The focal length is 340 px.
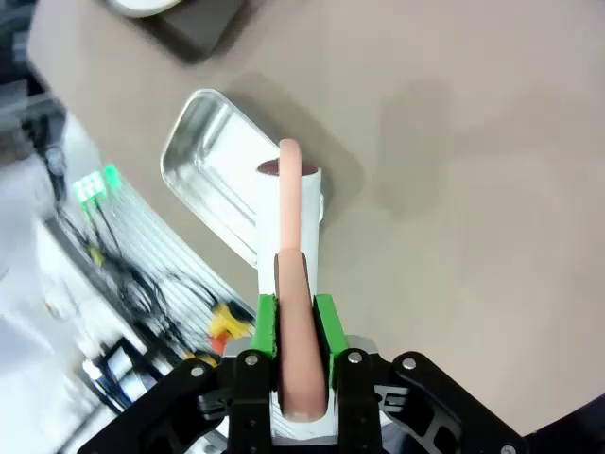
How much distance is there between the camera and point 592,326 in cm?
30.1

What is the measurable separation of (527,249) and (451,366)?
190mm

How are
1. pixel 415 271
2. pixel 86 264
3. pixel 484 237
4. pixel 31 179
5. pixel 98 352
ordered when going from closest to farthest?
1. pixel 484 237
2. pixel 415 271
3. pixel 31 179
4. pixel 86 264
5. pixel 98 352

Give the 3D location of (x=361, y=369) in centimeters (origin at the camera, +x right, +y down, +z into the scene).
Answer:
(1.8, 4.3, 10.1)

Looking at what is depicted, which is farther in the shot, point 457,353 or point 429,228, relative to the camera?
point 457,353

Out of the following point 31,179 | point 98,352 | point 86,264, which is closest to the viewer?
point 31,179

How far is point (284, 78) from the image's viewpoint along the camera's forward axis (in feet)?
1.090

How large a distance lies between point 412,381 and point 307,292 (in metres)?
0.070

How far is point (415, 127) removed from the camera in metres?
0.305

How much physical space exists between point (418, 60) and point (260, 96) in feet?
0.557

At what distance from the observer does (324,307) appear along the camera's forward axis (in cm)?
13.9

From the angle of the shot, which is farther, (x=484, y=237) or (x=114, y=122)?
(x=114, y=122)

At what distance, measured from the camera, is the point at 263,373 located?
99 millimetres

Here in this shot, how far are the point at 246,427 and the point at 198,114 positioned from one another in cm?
33.8

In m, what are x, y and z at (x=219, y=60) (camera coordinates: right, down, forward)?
(-0.096, -0.196, 0.348)

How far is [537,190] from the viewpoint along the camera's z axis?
0.919 feet

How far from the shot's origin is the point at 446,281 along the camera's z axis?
0.358 meters

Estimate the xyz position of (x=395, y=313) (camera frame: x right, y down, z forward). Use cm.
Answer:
(11.2, 9.9, 40.1)

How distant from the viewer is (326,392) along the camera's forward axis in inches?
4.27

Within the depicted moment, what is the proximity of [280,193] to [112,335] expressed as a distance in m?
1.067

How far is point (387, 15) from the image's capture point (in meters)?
0.268

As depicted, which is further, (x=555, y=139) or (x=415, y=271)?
(x=415, y=271)

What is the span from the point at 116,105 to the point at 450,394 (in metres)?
0.530
